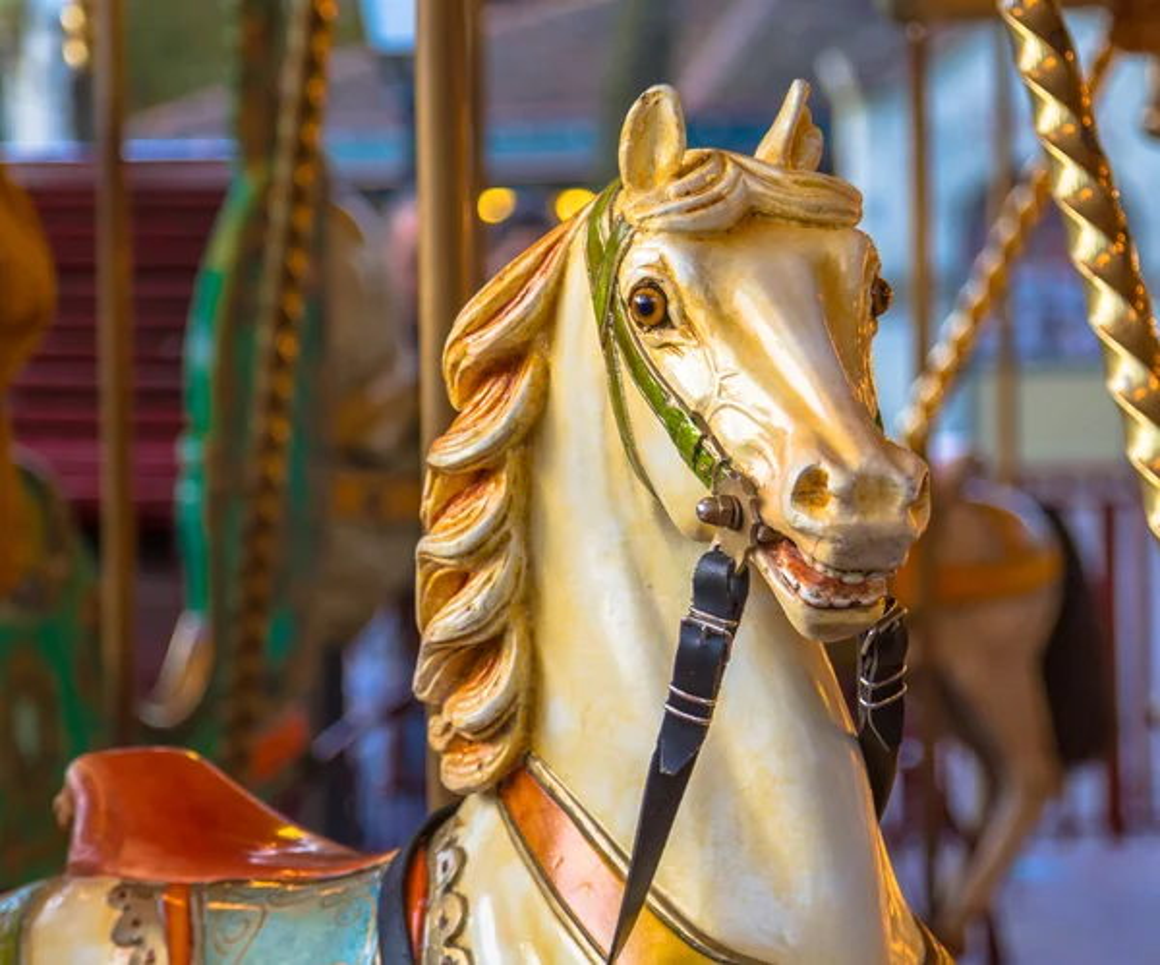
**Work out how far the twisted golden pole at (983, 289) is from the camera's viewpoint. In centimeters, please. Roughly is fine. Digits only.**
322

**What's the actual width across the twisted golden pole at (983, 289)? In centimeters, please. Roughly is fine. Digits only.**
5

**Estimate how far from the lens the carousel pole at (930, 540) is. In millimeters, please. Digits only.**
4126

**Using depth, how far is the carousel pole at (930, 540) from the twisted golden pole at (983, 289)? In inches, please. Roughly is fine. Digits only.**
38

